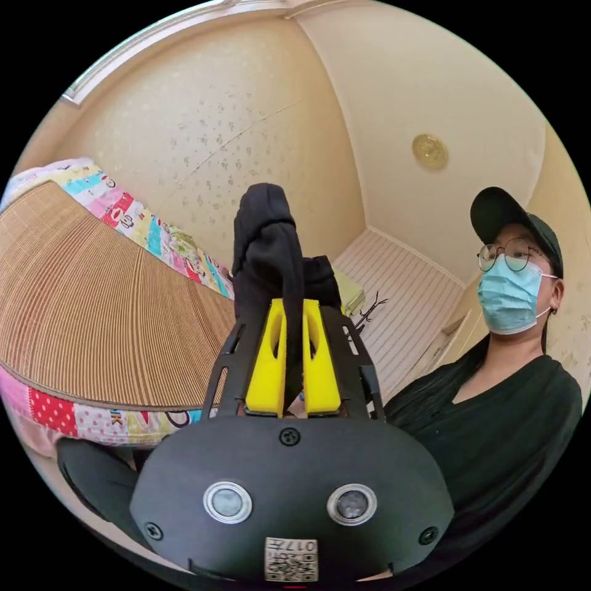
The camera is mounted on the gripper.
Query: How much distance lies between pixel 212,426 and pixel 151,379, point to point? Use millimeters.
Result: Roughly 471 mm.
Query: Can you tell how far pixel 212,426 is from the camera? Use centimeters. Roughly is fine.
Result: Roughly 5 cm.
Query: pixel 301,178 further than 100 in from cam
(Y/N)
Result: N.
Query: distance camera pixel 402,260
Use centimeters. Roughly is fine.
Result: Roughly 244 cm.
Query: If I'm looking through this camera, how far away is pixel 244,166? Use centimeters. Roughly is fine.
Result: Roughly 125 cm.
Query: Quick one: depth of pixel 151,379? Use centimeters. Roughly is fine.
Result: Roughly 33 cm.
